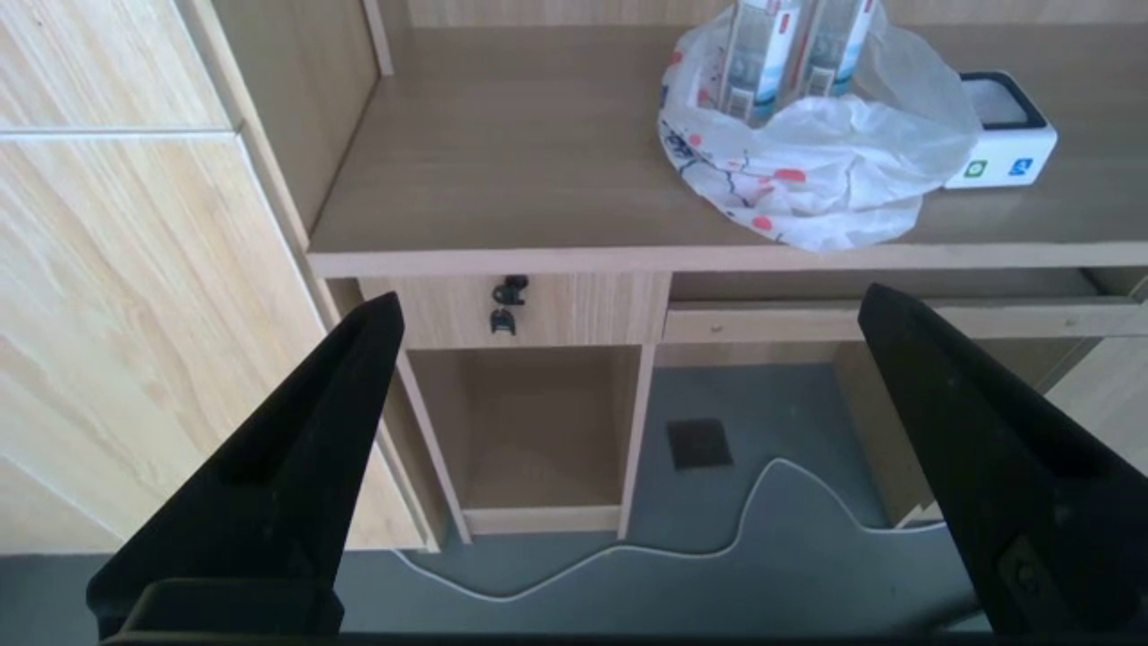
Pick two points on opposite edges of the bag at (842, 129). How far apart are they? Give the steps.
Actual span ≈ 27.2 cm
Opposite edges: (659, 129), (980, 129)
Apparent span = 980 - 659 = 321 px
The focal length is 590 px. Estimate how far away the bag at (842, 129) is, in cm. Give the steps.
Distance = focal length × actual span / apparent span = 590 × 27.2 / 321 = 50.0 cm
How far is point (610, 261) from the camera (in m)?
0.510
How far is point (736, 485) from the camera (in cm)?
109.2
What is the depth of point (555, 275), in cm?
53.7
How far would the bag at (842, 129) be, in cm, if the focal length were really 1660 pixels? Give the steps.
Distance = focal length × actual span / apparent span = 1660 × 27.2 / 321 = 140.7 cm
